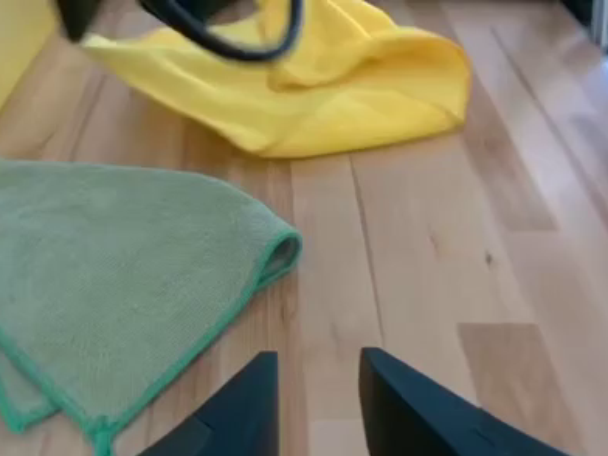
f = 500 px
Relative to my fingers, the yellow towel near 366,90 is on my right.
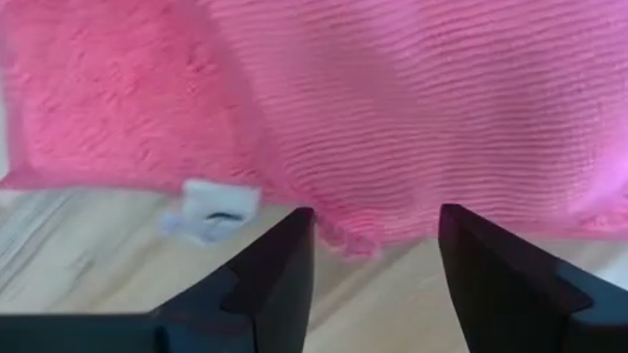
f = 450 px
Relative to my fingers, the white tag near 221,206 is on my left.
